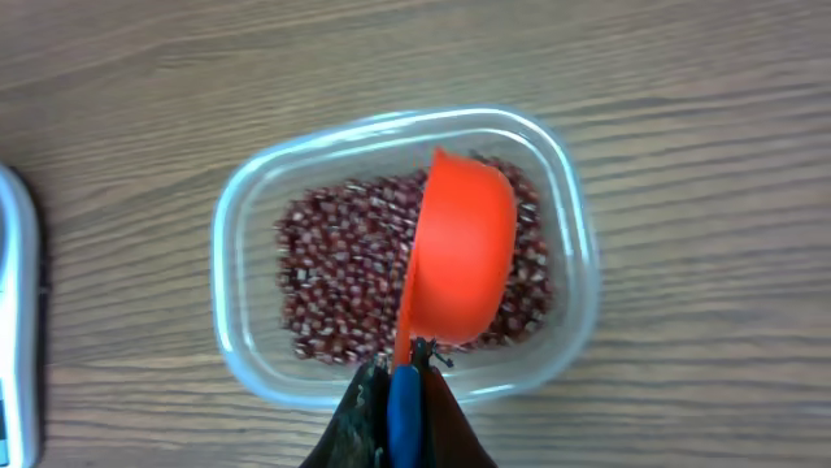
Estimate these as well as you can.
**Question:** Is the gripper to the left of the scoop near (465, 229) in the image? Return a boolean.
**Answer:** True

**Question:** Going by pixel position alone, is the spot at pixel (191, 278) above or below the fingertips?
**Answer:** Above

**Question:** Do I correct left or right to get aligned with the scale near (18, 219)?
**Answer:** left

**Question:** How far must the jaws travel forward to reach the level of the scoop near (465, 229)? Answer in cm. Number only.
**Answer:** 3.2

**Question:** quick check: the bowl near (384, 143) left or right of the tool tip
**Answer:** left

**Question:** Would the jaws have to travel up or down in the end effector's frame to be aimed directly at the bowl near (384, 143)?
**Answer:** up

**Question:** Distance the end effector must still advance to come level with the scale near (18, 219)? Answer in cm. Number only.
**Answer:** 18.4

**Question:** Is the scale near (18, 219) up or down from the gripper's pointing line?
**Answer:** down

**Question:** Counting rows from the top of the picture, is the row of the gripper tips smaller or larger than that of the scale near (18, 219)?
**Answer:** Larger

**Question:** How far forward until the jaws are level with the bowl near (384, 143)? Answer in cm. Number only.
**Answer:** 11.2

